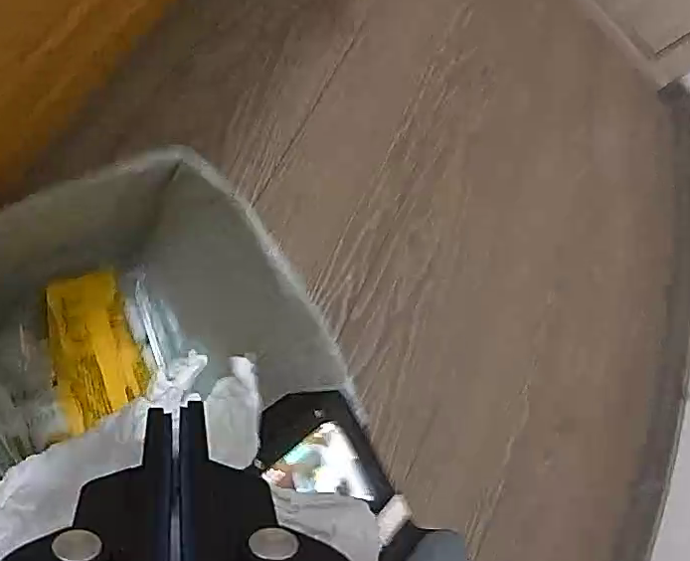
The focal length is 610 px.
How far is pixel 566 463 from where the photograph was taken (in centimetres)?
76.1

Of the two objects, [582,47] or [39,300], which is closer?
[39,300]

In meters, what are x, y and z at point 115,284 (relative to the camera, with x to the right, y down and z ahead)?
(-0.180, 0.004, 0.463)

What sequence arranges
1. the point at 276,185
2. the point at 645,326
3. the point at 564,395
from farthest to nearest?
1. the point at 645,326
2. the point at 564,395
3. the point at 276,185

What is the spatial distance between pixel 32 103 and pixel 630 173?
1.048 meters

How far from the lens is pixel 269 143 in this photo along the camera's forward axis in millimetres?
625

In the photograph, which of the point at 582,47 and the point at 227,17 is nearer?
the point at 227,17

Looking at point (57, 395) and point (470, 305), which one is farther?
point (470, 305)

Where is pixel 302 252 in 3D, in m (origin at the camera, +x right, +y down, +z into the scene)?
(-0.042, -0.028, 0.613)

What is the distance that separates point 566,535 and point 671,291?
532 mm

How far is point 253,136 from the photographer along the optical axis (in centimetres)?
61.6

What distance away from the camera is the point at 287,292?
382 millimetres

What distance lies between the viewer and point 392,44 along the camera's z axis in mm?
776

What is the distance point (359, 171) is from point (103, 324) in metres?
0.349

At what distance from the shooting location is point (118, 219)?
1.304ft

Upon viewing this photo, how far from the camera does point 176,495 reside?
0.307ft

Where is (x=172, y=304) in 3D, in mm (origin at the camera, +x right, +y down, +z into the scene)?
(-137, 20, 479)

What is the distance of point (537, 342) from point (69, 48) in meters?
0.659

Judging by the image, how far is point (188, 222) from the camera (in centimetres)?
41.6

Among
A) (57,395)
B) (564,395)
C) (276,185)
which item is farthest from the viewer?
(564,395)

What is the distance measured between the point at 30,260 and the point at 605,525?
2.677 ft

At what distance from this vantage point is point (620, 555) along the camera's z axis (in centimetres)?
79.8

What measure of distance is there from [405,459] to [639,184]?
0.763 metres
